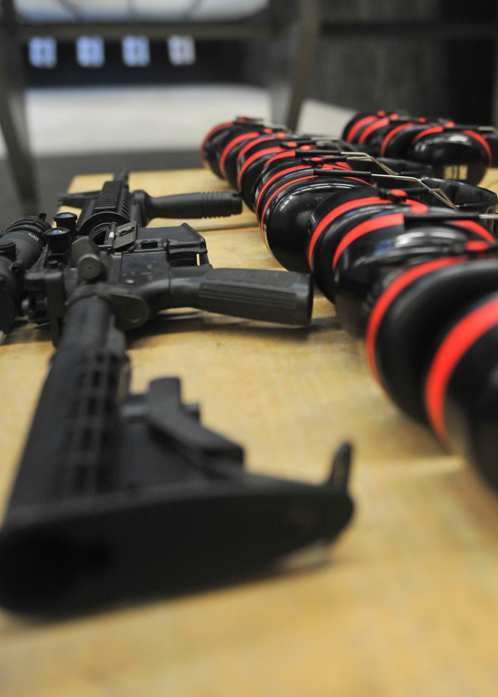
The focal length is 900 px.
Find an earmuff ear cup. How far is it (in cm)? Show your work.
Position in the image: (297, 214)
Edges: (273, 255), (318, 177)
Size in pixels = √((318 − 273)² + (255 − 177)²) = 90 px
True size ≈ 7.4 cm
Distance = focal length × true size / size in pixels = 900 × 7.4 / 90 = 74.0 cm
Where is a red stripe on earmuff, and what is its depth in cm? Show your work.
Position in the image: (388, 301)
Edges: (364, 350), (447, 256)
Size in pixels = √((447 − 364)² + (350 − 256)²) = 125 px
True size ≈ 7.2 cm
Distance = focal length × true size / size in pixels = 900 × 7.2 / 125 = 51.8 cm
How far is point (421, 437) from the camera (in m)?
0.550
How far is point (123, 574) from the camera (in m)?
0.445
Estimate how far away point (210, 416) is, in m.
0.580
